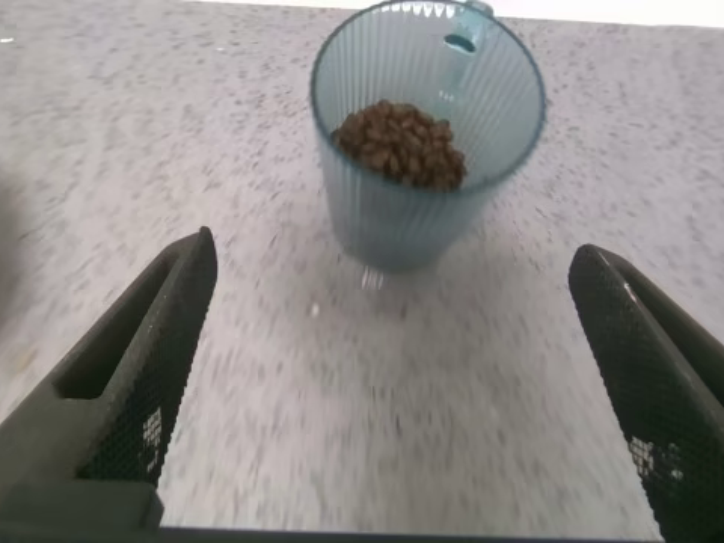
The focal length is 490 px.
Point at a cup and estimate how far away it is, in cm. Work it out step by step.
Position in the image: (427, 196)
Edge pixels: (320, 149), (544, 112)
Size in pixels = √((544 − 320)² + (149 − 112)²) = 227 px
True size ≈ 8.0 cm
Distance = focal length × true size / size in pixels = 490 × 8.0 / 227 = 17.3 cm
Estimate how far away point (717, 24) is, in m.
0.32
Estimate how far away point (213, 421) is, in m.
0.24
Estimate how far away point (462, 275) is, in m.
0.27
